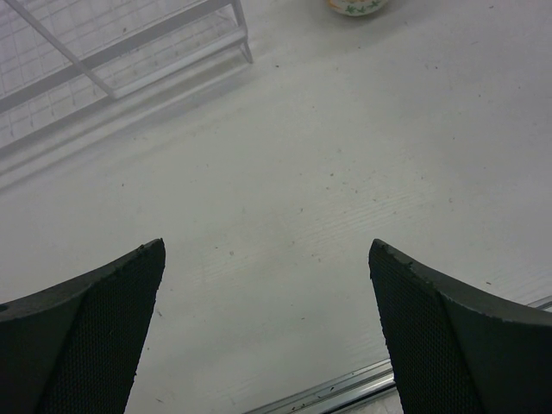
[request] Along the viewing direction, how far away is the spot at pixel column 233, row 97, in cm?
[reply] 40.1 cm
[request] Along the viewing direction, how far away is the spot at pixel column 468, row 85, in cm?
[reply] 36.7 cm
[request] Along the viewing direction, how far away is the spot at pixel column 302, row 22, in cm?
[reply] 41.8 cm
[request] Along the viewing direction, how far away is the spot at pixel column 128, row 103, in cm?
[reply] 41.6 cm
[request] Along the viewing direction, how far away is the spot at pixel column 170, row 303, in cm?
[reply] 34.3 cm
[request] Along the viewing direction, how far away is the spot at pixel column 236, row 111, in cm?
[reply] 39.4 cm
